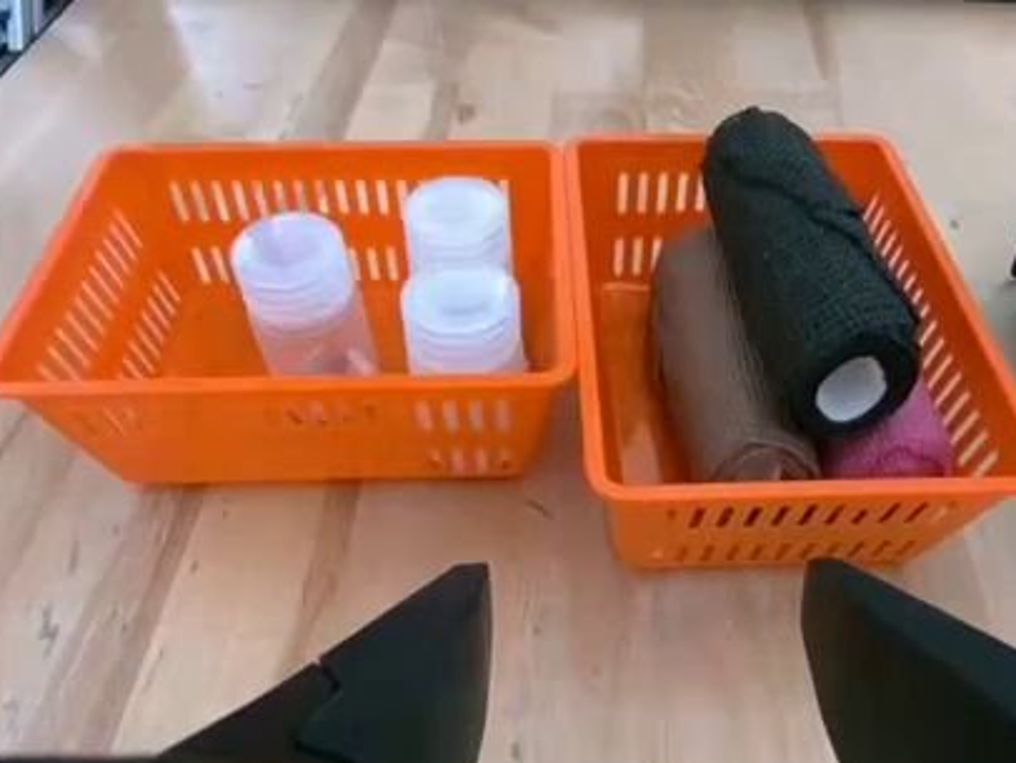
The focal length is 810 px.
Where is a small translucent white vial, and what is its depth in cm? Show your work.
Location: (289, 253)
Edge pixels: (248, 317), (353, 284)
Apparent span = √((353 - 248)² + (317 - 284)²) = 110 px
Real span ≈ 3.1 cm
Depth = focal length · real span / apparent span = 810 · 3.1 / 110 = 22.8 cm
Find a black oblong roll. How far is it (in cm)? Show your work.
Location: (827, 311)
Edge pixels: (739, 301), (869, 236)
Apparent span = √((869 - 739)² + (301 - 236)²) = 145 px
Real span ≈ 3.6 cm
Depth = focal length · real span / apparent span = 810 · 3.6 / 145 = 20.1 cm
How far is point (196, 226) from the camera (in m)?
0.28
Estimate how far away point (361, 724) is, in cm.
6.3
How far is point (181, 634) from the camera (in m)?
0.22
